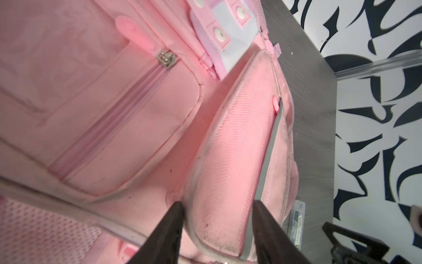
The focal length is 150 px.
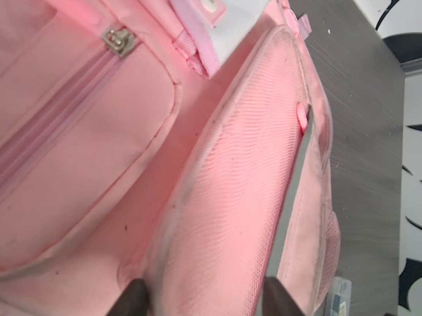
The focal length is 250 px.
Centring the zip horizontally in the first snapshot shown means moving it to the right.
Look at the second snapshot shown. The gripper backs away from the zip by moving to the right.
